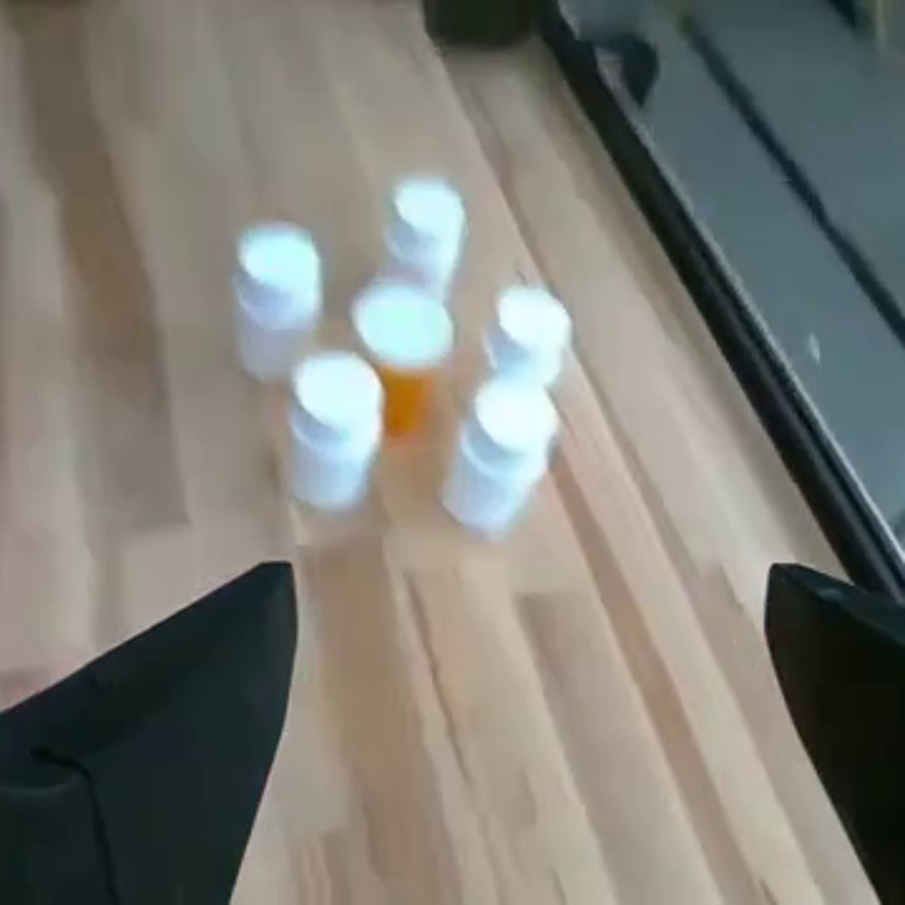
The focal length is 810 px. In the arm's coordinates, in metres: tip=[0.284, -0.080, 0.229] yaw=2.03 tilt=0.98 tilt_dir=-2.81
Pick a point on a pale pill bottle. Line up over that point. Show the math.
Pale pill bottle: at (277, 275)
Spot straight below the gripper: (376, 863)
Error right in the image ≈ -0.065 m
Error up in the image ≈ 0.222 m
Image right, in the arm's axes = (cos(yaw), sin(yaw)) = (cos(2.03), sin(2.03)) = (-0.443, 0.896)
Image up, in the arm's axes = (-sin(yaw), cos(yaw)) = (-0.896, -0.443)
Move = error right · image right + error up · image up = -0.065 · (-0.443, 0.896) + 0.222 · (-0.896, -0.443) = (-0.170, -0.157) m
Target = tip + move = (0.284, -0.080) + (-0.170, -0.157) = (0.114, -0.237) m
Distance to move = √((-0.170)² + (-0.157)²) = 0.231 m
Lined up to begin with (within 0.02 m)? 0.231 ≥ 0.02, so no
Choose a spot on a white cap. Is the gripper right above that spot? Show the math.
White cap: at (398, 318)
Spot straight below the gripper: (376, 863)
Error right in the image ≈ -0.011 m, after correcting for the viewing angle (in raw pixels, the point is right of the landing spot)
Error up in the image ≈ 0.213 m
Image right, in the arm's axes = (cos(yaw), sin(yaw)) = (cos(2.03), sin(2.03)) = (-0.443, 0.896)
Image up, in the arm's axes = (-sin(yaw), cos(yaw)) = (-0.896, -0.443)
Move = error right · image right + error up · image up = -0.011 · (-0.443, 0.896) + 0.213 · (-0.896, -0.443) = (-0.186, -0.104) m
Target = tip + move = (0.284, -0.080) + (-0.186, -0.104) = (0.098, -0.184) m
Distance to move = √((-0.186)² + (-0.104)²) = 0.213 m
Lined up (within 0.02 m)? 0.213 ≥ 0.02, so no
